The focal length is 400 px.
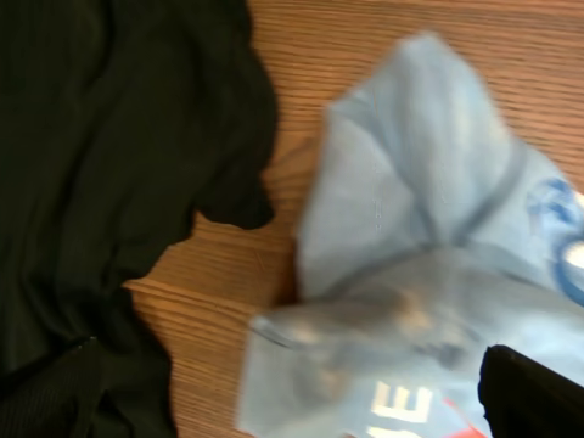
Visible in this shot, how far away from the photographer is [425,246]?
0.25 metres

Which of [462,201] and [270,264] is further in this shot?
[270,264]

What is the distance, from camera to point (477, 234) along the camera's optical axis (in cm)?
23.8

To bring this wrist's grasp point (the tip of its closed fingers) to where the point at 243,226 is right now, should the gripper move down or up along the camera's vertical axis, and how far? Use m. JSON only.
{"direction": "up", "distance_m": 0.029}

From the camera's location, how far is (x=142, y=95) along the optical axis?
25.1cm

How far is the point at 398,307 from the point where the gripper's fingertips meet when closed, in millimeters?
159

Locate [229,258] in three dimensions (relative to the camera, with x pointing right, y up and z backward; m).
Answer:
(-0.044, -0.028, -0.281)

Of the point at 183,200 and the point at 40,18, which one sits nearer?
the point at 183,200

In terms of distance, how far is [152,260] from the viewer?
0.29 metres

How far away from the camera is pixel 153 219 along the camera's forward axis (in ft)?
0.88

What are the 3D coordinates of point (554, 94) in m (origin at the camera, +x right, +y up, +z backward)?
(0.154, 0.073, -0.229)

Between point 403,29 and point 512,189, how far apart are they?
118 millimetres

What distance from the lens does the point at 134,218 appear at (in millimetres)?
270

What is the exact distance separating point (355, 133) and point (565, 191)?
128mm

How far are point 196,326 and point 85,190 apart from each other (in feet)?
0.40

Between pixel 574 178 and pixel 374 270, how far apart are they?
0.425ft

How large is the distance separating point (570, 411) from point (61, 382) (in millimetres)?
94

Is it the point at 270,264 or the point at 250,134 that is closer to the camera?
the point at 250,134

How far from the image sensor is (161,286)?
29.5 centimetres

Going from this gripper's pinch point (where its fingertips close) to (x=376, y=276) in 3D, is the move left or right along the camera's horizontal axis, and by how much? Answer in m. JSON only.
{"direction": "right", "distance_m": 0.054}

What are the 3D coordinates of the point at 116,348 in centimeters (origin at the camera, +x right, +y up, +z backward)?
(-12.5, -9.2, -28.1)

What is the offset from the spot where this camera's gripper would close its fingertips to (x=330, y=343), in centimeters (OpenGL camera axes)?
(2.4, -4.3, -15.0)

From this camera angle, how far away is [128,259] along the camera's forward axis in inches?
11.32

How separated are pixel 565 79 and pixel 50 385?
0.28m

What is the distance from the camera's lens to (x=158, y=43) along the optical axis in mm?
251
